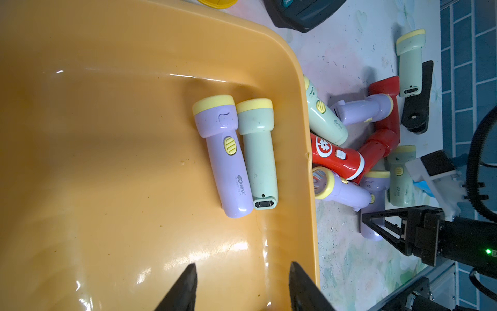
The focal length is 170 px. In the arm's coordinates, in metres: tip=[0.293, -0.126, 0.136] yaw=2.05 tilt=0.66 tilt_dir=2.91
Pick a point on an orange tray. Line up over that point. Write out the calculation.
Orange tray: pixel (111, 213)
Going straight down, the gripper lands at: (196, 214)
Error right in the picture ≈ -0.082 m
Error up in the picture ≈ 0.010 m
Picture right, in the arm's axes = (cos(yaw), sin(yaw)) = (cos(2.05), sin(2.05)) = (-0.461, 0.887)
Picture up, in the arm's axes = (-sin(yaw), cos(yaw)) = (-0.887, -0.461)
Move = error right × picture right + error up × picture up = -0.082 × (-0.461, 0.887) + 0.010 × (-0.887, -0.461) = (0.029, -0.077) m
Goal = tip + move = (0.293, -0.126) + (0.029, -0.077) = (0.322, -0.203) m
Distance to move = √(0.029² + (-0.077)²) = 0.082 m
Lined up before the move (within 0.02 m)? 0.082 ≥ 0.02, so no
